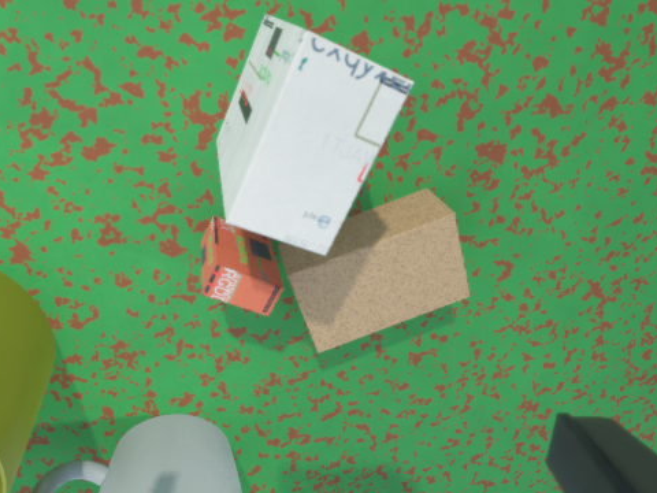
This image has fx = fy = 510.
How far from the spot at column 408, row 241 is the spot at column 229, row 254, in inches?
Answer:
3
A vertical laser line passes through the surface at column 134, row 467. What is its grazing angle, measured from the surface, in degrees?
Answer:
6
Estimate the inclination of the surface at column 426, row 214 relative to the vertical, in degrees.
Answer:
0
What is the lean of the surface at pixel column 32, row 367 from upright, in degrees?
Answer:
1
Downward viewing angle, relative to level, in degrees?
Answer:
60
